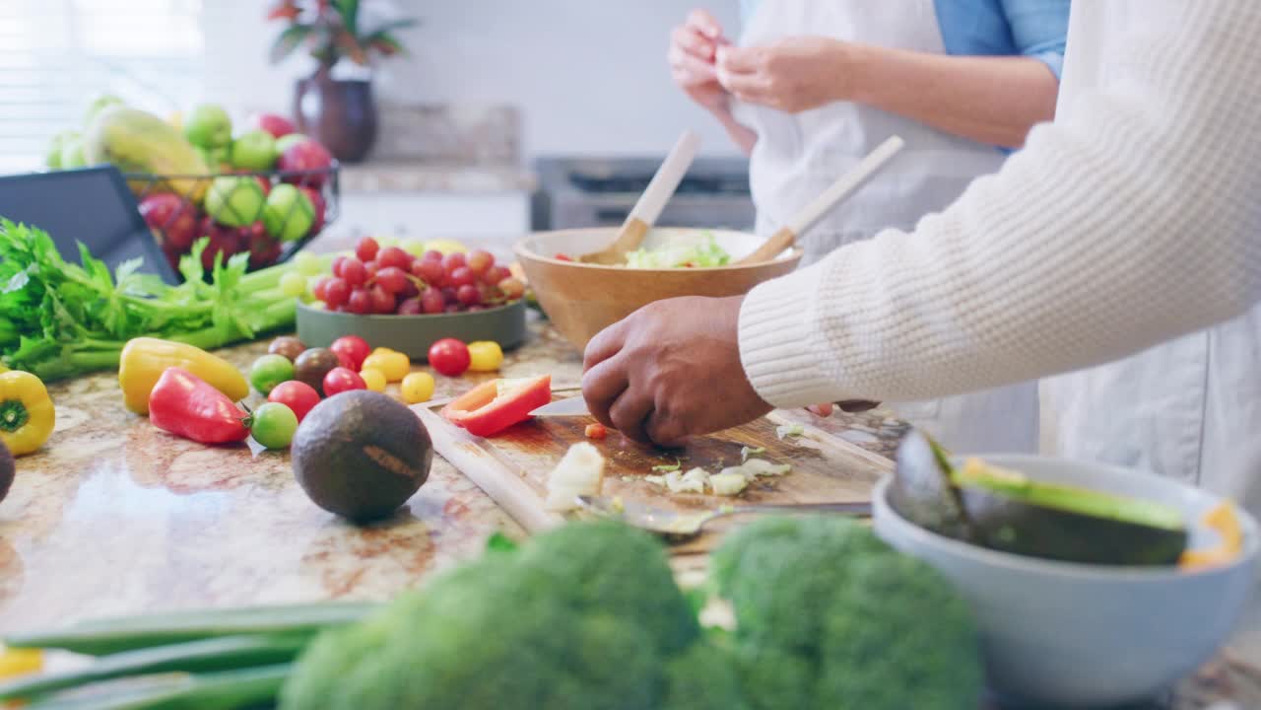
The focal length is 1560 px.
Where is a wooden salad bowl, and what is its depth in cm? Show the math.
Position in the image: (630, 286)
Opposite edges: (530, 286), (800, 260)
Span in pixels = sqrt((800 - 530)**2 + (286 - 260)**2) = 271 px
Actual span ~ 23.0 cm
Distance from the camera = focal length * actual span / span in pixels = 1560 * 23.0 / 271 = 132.4 cm
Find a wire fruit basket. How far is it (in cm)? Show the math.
Position in the image: (237, 211)
Opposite edges: (142, 214), (338, 209)
Span in pixels = sqrt((338 - 142)**2 + (214 - 209)**2) = 196 px
Actual span ~ 20.2 cm
Distance from the camera = focal length * actual span / span in pixels = 1560 * 20.2 / 196 = 160.8 cm
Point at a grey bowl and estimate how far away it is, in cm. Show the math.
Position in the image: (414, 328)
Opposite edges: (298, 328), (525, 326)
Span in pixels = sqrt((525 - 298)**2 + (328 - 326)**2) = 227 px
Actual span ~ 20.5 cm
Distance from the camera = focal length * actual span / span in pixels = 1560 * 20.5 / 227 = 140.9 cm
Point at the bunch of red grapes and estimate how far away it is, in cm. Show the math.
Position in the image: (415, 282)
Opposite edges: (316, 282), (523, 284)
Span in pixels = sqrt((523 - 316)**2 + (284 - 282)**2) = 207 px
Actual span ~ 18.9 cm
Distance from the camera = focal length * actual span / span in pixels = 1560 * 18.9 / 207 = 142.4 cm
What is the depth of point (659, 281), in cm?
129.1
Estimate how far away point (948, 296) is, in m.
0.92
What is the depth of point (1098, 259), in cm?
88.9
